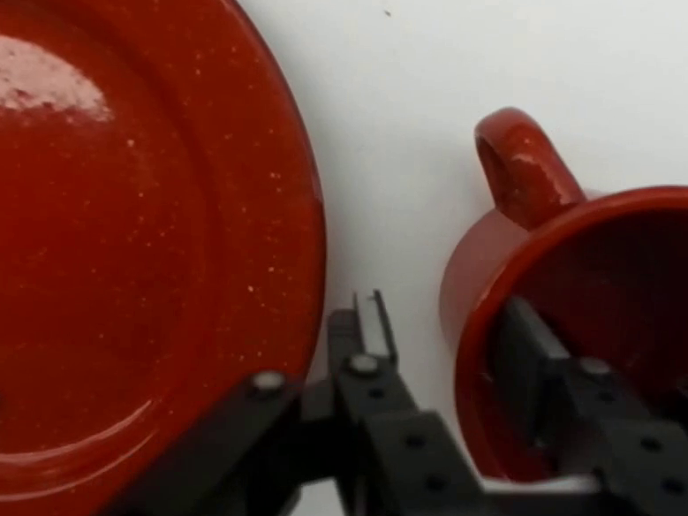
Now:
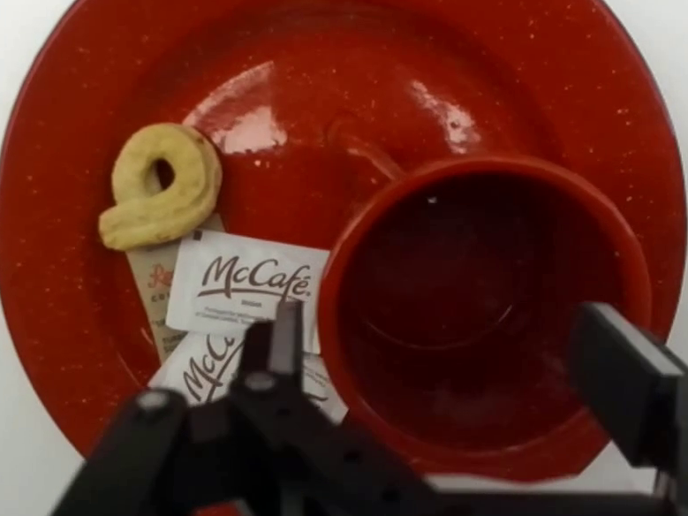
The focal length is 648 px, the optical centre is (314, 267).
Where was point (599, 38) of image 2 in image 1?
[260, 90]
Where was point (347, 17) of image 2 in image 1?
[26, 2]
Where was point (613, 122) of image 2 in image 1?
[267, 183]
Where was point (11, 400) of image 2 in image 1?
out of view
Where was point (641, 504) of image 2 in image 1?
on the gripper
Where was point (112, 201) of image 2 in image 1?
out of view
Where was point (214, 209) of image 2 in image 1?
out of view
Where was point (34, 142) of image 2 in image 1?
out of view
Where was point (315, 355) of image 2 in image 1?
out of view
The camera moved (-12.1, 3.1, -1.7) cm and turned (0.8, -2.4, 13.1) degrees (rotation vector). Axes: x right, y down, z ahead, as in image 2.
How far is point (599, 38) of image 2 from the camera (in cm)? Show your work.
In image 1: (260, 90)
Lens distortion: small
With the camera's turn undone = (260, 90) rotated by (-0.8, 2.4, -13.1) degrees = (250, 114)
Shift in x = 250 - 599 = -349 px
Pixels from centre = 250 - 314 = -64 px
Depth = (focal length · move right - pixels from centre · move ahead) / shift = (648 · (-12.1) - (-64) · (-1.7)) / (-349) = (-7840.8 - 108.8) / (-349) = -7949.6 / (-349) = 22.8 cm
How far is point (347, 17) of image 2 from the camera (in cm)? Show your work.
In image 1: (26, 2)
Lens distortion: small
With the camera's turn undone = (26, 2) rotated by (-0.8, 2.4, -13.1) degrees = (9, 85)
Shift in x = 9 - 347 = -338 px
Pixels from centre = 9 - 314 = -305 px
Depth = (focal length · move right - pixels from centre · move ahead) / shift = (648 · (-12.1) - (-305) · (-1.7)) / (-338) = (-7840.8 - 518.5) / (-338) = -8359.3 / (-338) = 24.7 cm
